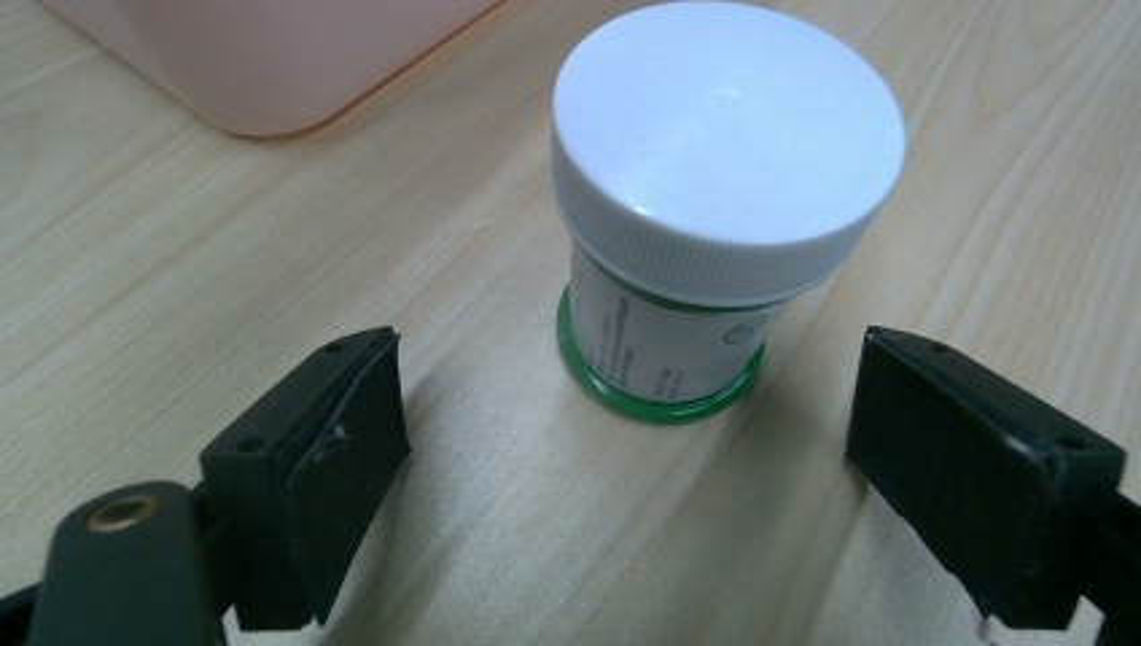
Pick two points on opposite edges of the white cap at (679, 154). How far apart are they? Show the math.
Actual span ≈ 3.9 cm
Opposite edges: (553, 154), (902, 154)
Span in pixels = 902 - 553 = 349 px
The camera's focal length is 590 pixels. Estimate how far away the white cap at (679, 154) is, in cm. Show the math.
Depth = focal length * actual span / span in pixels = 590 * 3.9 / 349 = 6.6 cm
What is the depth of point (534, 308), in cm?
11.8
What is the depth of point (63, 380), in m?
0.108
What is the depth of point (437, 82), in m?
0.151
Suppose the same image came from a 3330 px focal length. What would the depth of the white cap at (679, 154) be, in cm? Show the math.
Depth = focal length * actual span / span in pixels = 3330 * 3.9 / 349 = 37.2 cm
